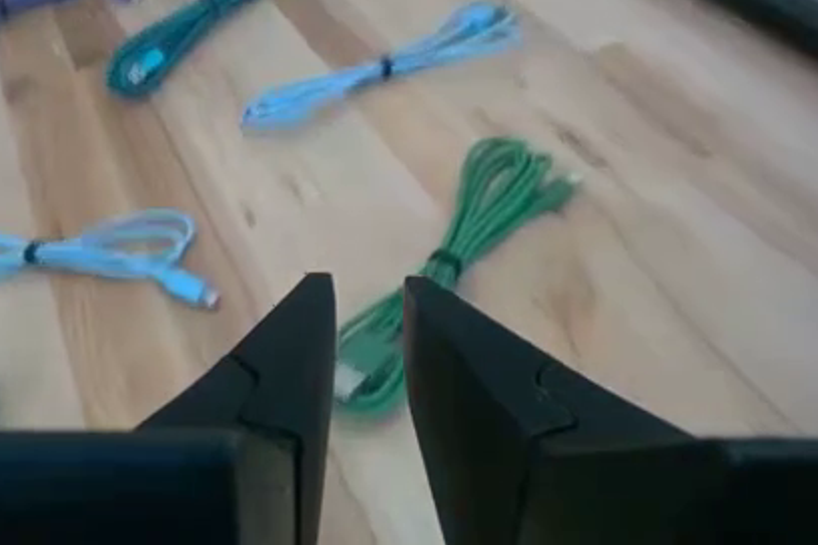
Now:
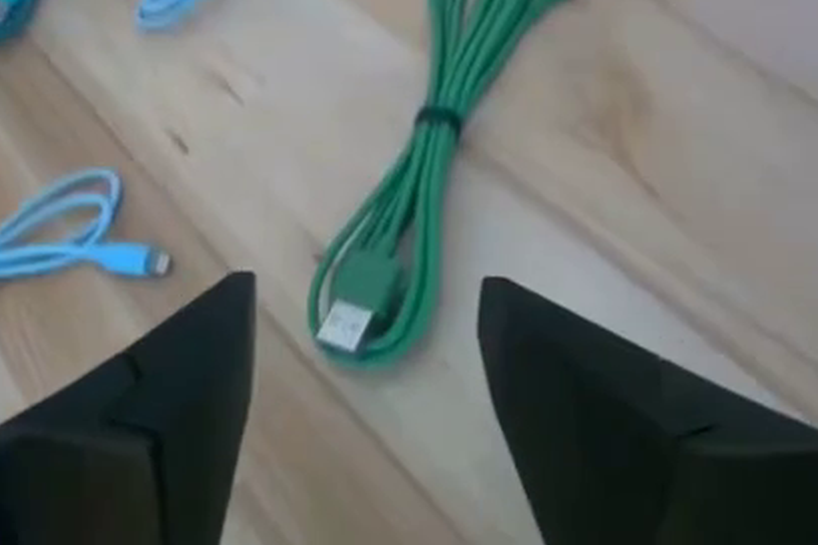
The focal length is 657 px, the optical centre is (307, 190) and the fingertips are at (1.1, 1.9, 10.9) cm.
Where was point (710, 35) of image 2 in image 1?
[647, 269]
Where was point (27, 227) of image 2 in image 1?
[112, 237]
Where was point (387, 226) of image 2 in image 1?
[391, 322]
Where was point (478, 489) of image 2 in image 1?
[404, 530]
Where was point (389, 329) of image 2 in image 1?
[375, 391]
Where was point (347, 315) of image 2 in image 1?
[348, 373]
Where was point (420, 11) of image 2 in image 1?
[451, 183]
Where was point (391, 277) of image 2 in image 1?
[385, 357]
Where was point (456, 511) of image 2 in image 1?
[384, 542]
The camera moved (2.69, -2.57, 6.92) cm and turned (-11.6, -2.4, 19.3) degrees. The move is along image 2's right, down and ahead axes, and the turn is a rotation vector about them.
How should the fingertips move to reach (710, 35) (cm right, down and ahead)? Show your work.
In image 1: (647, 269)
Lens distortion: small
Corrected for the turn = (647, 269) rotated by (11.6, 2.4, -19.3) degrees = (672, 12)
Disparity in x = 672 − 710 = -38 px
Pixels from centre = 672 − 307 = 365 px
Depth = (focal length × move right − pixels from centre × move ahead) ÷ disparity = (657 × 2.69 − 365 × 6.92) ÷ (-38) = (1767.33 − 2525.8) ÷ (-38) = -758.47 ÷ (-38) = 20.0 cm
Right of the camera ≈ 12.4 cm
Down from the camera ≈ -4.8 cm
From the fingertips = (right, down, depth) − fingertips = (12.4, -4.8, 20.0) − (1.1, 1.9, 10.9) = (11.3, -6.7, 9.1) cm
Between the fingers? no
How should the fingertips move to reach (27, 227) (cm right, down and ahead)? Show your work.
In image 1: (112, 237)
Lens distortion: small
Corrected for the turn = (112, 237) rotated by (11.6, 2.4, -19.3) degrees = (146, 163)
Disparity in x = 146 − 27 = 119 px
Pixels from centre = 146 − 307 = -161 px
Depth = (focal length × move right − pixels from centre × move ahead) ÷ disparity = (657 × 2.69 − (-161) × 6.92) ÷ 119 = (1767.33 − (-1114.12)) ÷ 119 = 2881.45 ÷ 119 = 24.2 cm
Right of the camera = (x − centre x) × depth ÷ focal length = (27 − 307) × 24.2 ÷ 657 = -10.3 cm
Down from the camera = (y − centre y) × depth ÷ focal length = (227 − 190) × 24.2 ÷ 657 = 1.4 cm
From the fingertips = (right, down, depth) − fingertips = (-10.3, 1.4, 24.2) − (1.1, 1.9, 10.9) = (-11.4, -0.5, 13.3) cm
Between the fingers? no
